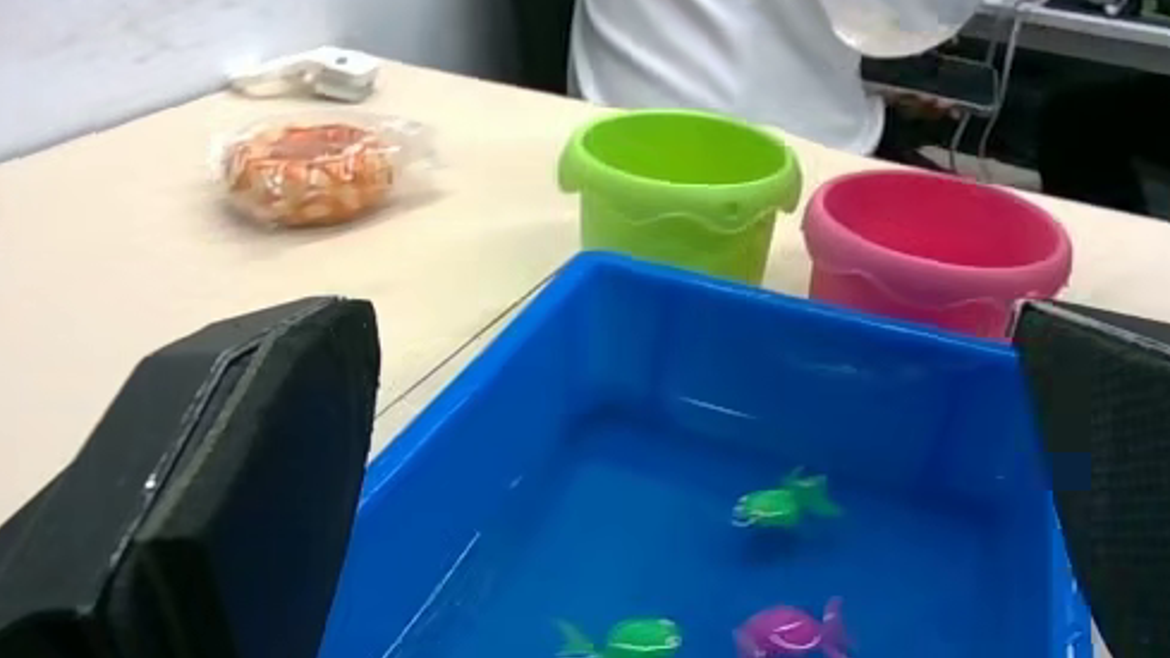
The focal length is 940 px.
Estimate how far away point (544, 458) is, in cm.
33.7
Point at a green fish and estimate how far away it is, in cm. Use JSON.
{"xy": [783, 506], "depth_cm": 32.3}
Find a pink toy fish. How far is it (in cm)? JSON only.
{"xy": [783, 632], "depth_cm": 27.1}
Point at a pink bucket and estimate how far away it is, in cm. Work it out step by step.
Location: (874, 257)
Edge pixels: (806, 220), (1065, 278)
Apparent span = sqrt((1065 - 806)^2 + (278 - 220)^2) = 265 px
True span: about 10.0 cm
Depth = focal length * true span / apparent span = 940 * 10.0 / 265 = 35.5 cm
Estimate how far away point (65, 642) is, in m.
0.054
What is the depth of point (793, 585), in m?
0.293
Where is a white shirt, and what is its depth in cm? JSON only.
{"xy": [697, 15], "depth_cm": 87.4}
